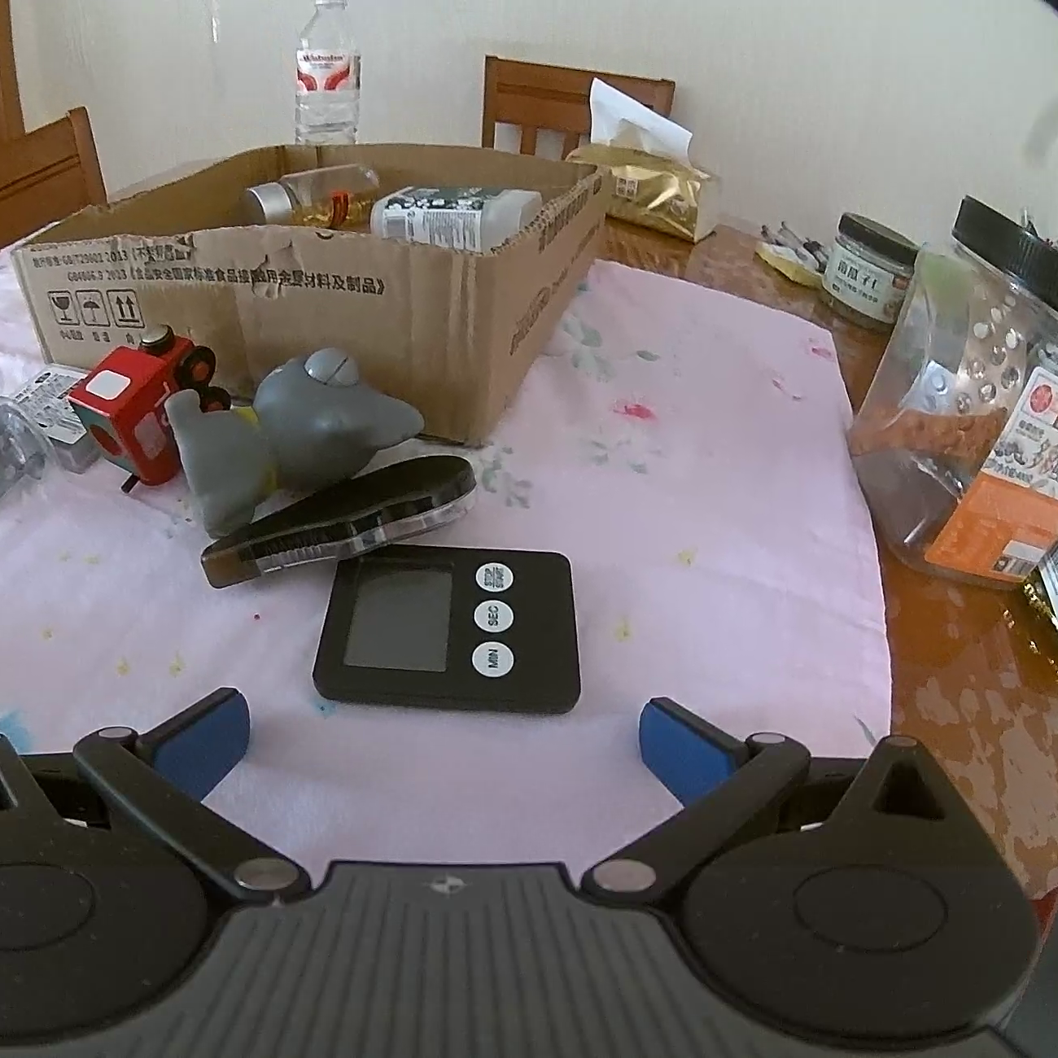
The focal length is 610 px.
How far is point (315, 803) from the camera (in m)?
0.13
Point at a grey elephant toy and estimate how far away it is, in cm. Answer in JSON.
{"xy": [311, 427], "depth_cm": 17.1}
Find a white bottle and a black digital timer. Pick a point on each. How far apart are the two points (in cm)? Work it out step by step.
White bottle: at (329, 53), depth ≈ 41.6 cm
Black digital timer: at (424, 626), depth ≈ 16.2 cm
Offset in the image plane ≈ 50.7 cm
Depth offset = 41.6 - 16.2 = 25.4 cm
Total distance = √(offset in the image plane² + depth offset²) = √(50.7² + 25.4²) = 56.7 cm
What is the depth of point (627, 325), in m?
0.30
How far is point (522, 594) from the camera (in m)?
0.17
